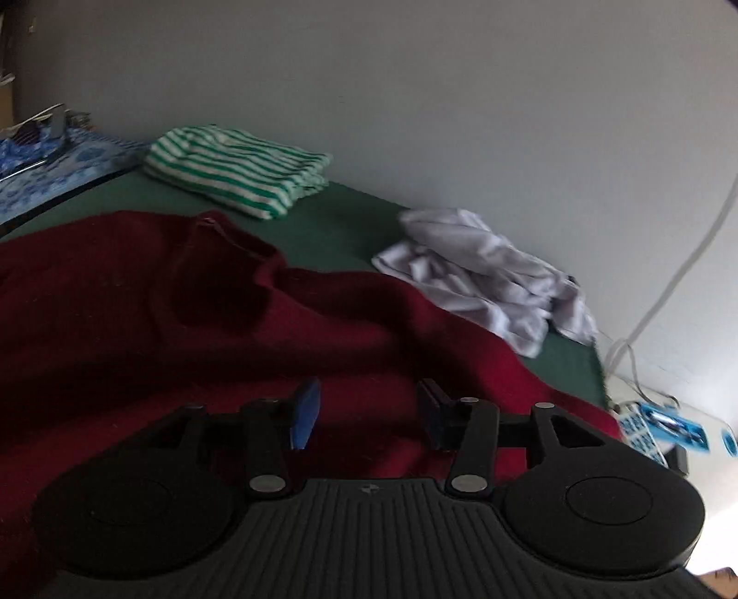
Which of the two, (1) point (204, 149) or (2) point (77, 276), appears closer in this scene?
(2) point (77, 276)

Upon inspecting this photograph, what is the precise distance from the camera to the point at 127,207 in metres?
0.317

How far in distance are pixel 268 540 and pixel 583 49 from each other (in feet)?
1.965

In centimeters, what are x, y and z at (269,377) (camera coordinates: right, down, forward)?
(-6.5, 4.5, 20.5)

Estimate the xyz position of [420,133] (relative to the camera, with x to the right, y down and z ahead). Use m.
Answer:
(0.076, -0.271, 0.492)

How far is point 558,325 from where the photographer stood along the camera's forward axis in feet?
1.069

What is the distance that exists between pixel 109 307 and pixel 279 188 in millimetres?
255

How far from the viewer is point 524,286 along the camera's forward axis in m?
0.314

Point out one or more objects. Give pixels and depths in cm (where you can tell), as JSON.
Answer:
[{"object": "sweater", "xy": [138, 322], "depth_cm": 20.2}, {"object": "cable", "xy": [682, 276]}, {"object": "crumpled white garment", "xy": [485, 281], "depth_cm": 32.9}, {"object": "power strip", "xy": [639, 435]}]

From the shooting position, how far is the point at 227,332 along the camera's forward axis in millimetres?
220

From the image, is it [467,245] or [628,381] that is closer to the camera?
[467,245]

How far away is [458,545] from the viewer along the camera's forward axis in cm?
4.2

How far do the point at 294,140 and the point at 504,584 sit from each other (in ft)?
2.134

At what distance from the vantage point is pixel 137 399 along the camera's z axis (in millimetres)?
159

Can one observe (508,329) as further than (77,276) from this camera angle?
Yes

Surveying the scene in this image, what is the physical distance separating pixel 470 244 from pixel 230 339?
0.855ft

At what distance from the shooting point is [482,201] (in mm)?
512

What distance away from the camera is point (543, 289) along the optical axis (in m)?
0.319
